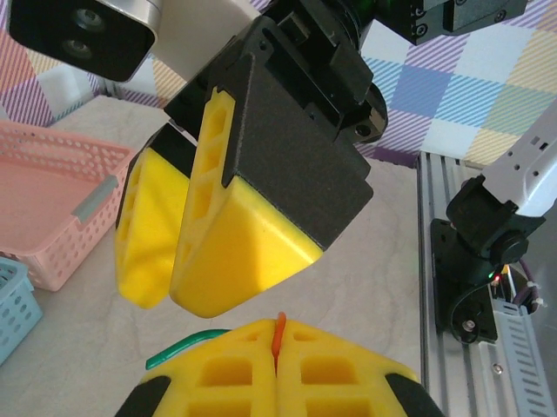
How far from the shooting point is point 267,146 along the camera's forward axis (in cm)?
8.7

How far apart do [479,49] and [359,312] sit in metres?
0.488

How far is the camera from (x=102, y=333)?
0.376 meters

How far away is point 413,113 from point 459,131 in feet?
0.318

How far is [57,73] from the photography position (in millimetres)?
687

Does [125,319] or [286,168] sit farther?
[125,319]

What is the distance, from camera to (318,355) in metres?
0.071

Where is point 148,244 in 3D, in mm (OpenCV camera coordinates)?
(-48, 14, 132)

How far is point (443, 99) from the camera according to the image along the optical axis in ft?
2.092

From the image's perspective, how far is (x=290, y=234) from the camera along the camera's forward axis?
0.086 m

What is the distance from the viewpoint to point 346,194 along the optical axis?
10.2 cm

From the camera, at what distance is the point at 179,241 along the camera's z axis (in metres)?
0.097

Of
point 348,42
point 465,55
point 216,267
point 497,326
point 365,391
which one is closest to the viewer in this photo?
point 365,391

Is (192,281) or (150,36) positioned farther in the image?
(150,36)

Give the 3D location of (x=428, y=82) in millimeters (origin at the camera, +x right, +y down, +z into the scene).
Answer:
(286, -234, 626)

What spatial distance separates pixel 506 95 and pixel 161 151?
0.677 m

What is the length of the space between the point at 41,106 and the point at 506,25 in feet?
2.769
